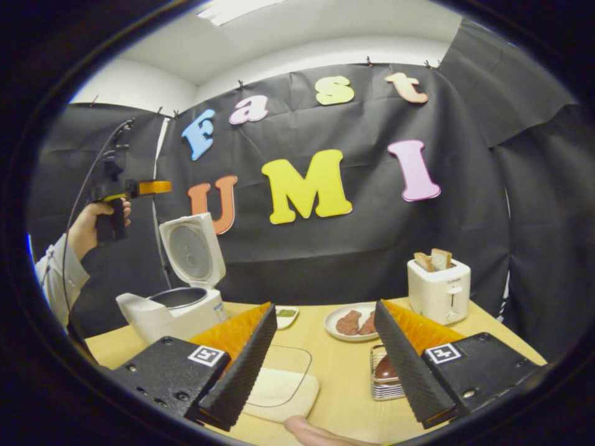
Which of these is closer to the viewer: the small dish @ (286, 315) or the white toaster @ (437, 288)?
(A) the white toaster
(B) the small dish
A
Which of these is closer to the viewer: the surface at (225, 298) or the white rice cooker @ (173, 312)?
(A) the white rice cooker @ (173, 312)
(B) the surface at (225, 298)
A
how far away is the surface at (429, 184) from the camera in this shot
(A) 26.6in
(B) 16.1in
A
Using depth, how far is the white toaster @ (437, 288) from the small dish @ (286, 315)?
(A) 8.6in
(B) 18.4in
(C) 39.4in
B
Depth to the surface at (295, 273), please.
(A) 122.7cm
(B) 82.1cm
B
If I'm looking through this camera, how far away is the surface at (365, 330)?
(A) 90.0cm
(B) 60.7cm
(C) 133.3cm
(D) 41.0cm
D
